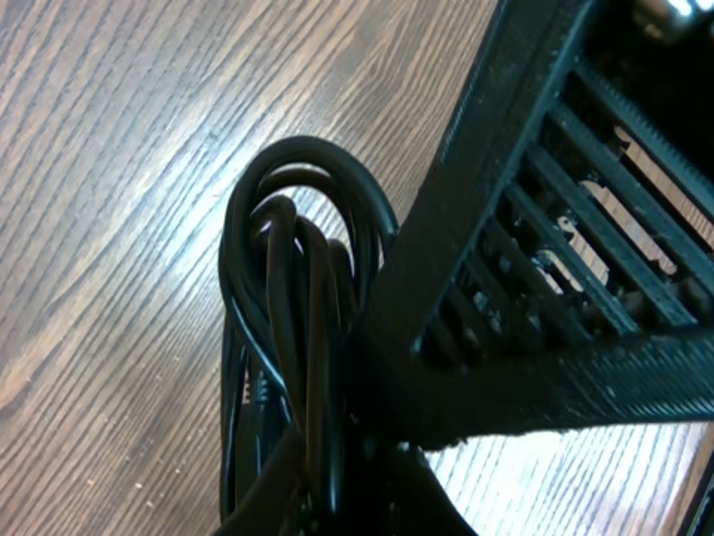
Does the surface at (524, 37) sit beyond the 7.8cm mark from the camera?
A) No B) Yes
A
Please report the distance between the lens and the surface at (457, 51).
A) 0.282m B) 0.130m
A
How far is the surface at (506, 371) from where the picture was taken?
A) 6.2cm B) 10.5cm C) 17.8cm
A
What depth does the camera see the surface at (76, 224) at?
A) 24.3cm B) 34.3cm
A
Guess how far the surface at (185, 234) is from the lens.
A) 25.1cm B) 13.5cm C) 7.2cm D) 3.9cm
A
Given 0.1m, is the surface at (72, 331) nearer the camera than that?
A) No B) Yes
A
